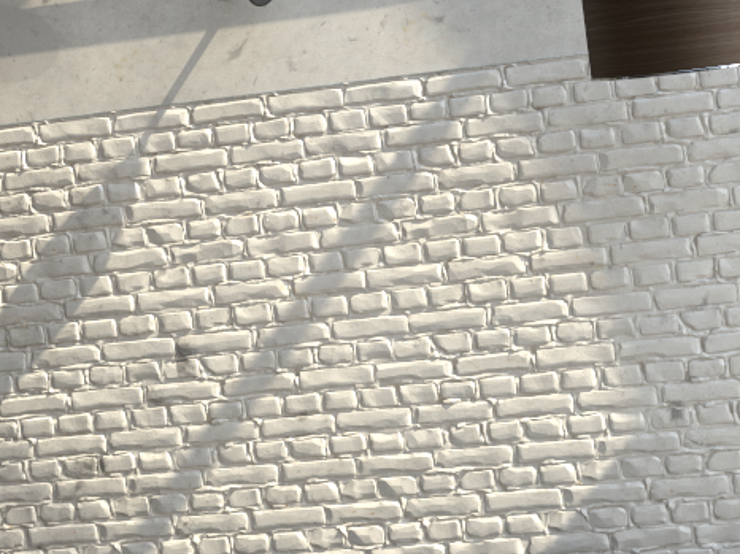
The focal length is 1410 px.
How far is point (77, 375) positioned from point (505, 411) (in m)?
1.49

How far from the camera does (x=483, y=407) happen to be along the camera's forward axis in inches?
186

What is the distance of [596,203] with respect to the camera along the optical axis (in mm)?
4529

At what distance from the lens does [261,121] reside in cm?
472

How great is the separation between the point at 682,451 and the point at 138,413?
184 cm

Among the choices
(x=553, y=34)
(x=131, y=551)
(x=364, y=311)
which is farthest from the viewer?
(x=131, y=551)

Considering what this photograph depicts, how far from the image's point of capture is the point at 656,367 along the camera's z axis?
4.58 m

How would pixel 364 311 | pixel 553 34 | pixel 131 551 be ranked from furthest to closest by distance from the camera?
pixel 131 551 > pixel 364 311 > pixel 553 34

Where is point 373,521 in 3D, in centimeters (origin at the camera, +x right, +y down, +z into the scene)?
(2, 81, 489)

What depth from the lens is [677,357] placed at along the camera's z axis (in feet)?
15.0

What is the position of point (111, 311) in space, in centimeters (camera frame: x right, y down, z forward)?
(-88, 11, 494)

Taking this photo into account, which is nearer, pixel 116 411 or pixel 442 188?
pixel 442 188

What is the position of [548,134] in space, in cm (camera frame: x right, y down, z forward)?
(58, -46, 452)

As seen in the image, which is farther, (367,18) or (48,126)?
(48,126)

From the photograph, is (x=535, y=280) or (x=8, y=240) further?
(x=8, y=240)

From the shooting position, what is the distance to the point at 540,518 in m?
4.76

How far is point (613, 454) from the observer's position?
4.67 meters

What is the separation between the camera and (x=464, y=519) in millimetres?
4818

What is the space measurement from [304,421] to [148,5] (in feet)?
4.92

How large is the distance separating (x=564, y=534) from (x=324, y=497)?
2.67 feet

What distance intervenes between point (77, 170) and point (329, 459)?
1.31m

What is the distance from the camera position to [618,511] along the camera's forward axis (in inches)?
185

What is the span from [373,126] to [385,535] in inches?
54.4
